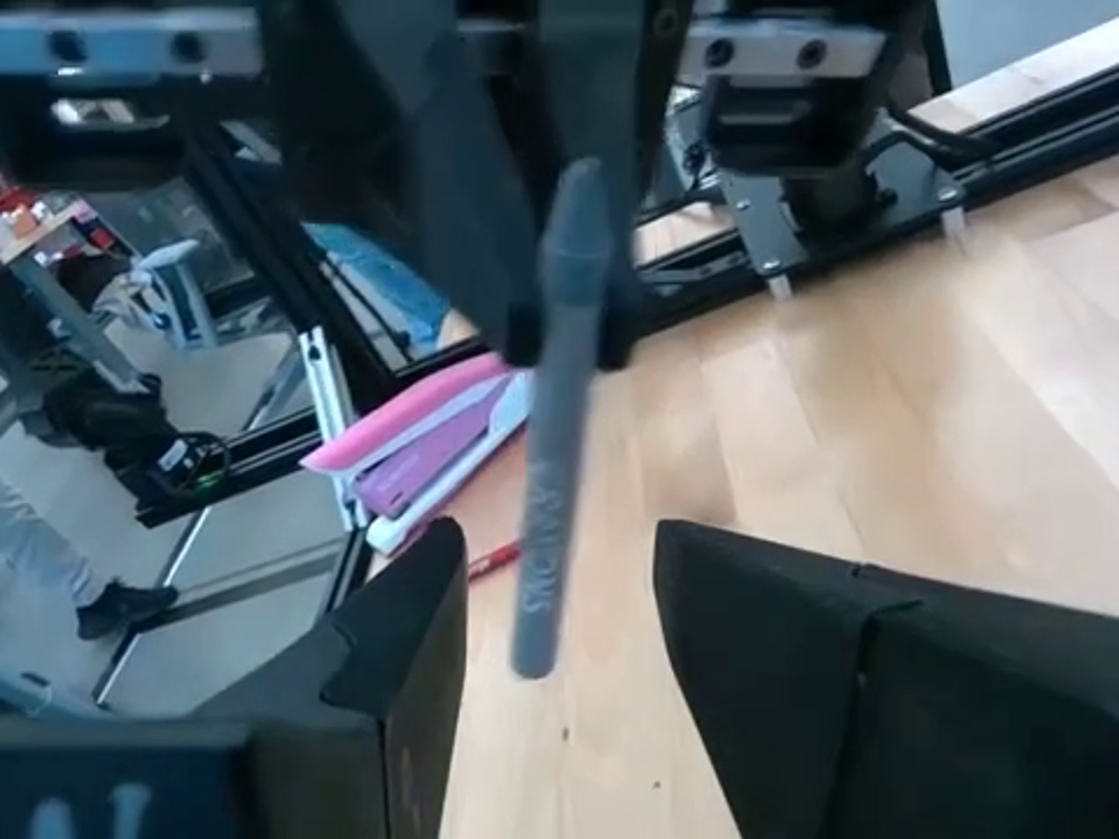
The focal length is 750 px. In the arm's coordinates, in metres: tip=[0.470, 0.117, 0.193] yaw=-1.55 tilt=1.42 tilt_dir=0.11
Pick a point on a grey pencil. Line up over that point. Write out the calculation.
Grey pencil: pixel (553, 420)
Going straight down, the gripper lands at: (581, 540)
Gap right in the picture ≈ 0.006 m, ignoring height (the point only appears left of the landing spot because of the viewpoint)
Gap up in the picture ≈ -0.003 m
Picture right, in the arm's axes = (cos(yaw), sin(yaw)) = (cos(-1.55), sin(-1.55)) = (0.021, -1.000)
Picture up, in the arm's axes = (-sin(yaw), cos(yaw)) = (1.000, 0.021)
Move = gap right × picture right + gap up × picture up = 0.006 × (0.021, -1.000) + (-0.003) × (1.000, 0.021) = (-0.003, -0.006) m
Goal = tip + move = (0.470, 0.117) + (-0.003, -0.006) = (0.467, 0.111) m
Length of the move = √((-0.003)² + (-0.006)²) = 0.007 m
Lined up before moving (within 0.02 m)? 0.007 < 0.02, so yes
